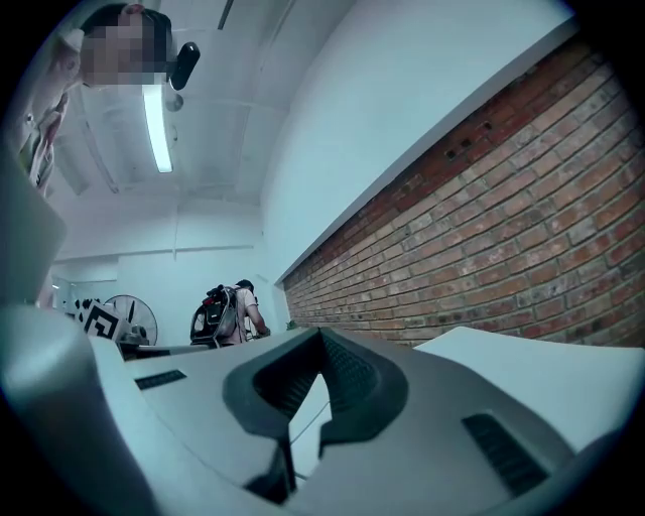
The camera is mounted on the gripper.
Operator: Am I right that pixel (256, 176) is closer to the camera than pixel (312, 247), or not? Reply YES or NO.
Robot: NO
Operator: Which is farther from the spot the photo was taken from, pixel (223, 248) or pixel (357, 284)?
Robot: pixel (223, 248)
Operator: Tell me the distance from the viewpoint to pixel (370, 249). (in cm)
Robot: 84 cm
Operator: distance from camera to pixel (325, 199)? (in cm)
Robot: 95 cm
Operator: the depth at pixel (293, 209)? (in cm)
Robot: 140 cm
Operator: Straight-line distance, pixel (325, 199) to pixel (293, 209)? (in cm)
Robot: 54 cm
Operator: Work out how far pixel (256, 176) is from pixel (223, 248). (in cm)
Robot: 134 cm
